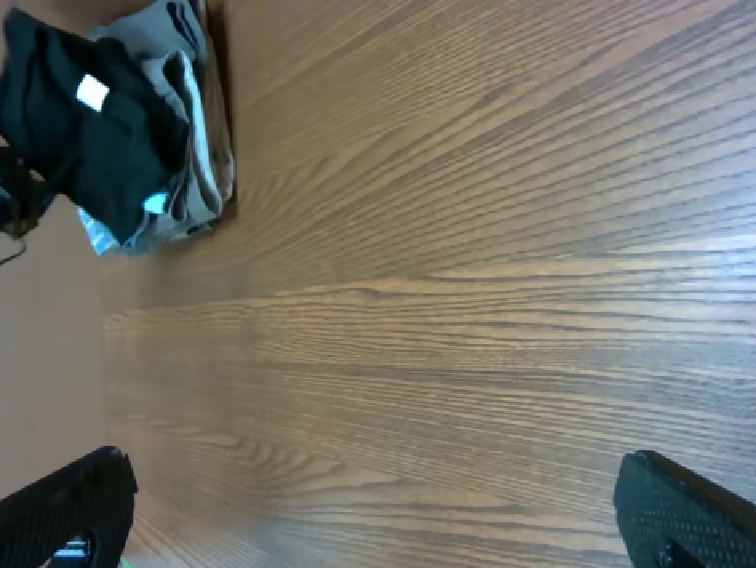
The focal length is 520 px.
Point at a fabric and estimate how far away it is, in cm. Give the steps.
Location: (75, 143)
Edges: (8, 49), (173, 186)
Size in the image = √((173 − 8)² + (186 − 49)²) = 214 px
Real size ≈ 22.6 cm
Distance = focal length × real size / size in the image = 520 × 22.6 / 214 = 54.9 cm
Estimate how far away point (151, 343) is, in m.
0.783
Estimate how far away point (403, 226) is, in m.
0.418
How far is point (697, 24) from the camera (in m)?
0.269
